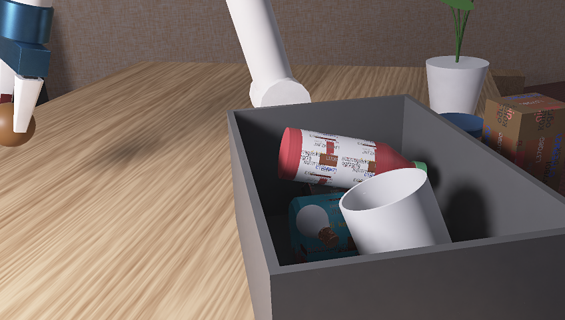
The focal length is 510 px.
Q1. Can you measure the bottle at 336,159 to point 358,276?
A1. 9.3 inches

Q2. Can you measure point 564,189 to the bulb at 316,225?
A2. 96.8 inches

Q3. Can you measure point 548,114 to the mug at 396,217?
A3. 10.5 inches

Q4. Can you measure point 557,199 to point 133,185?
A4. 26.2 inches

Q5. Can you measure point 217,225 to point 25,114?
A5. 12.4 inches

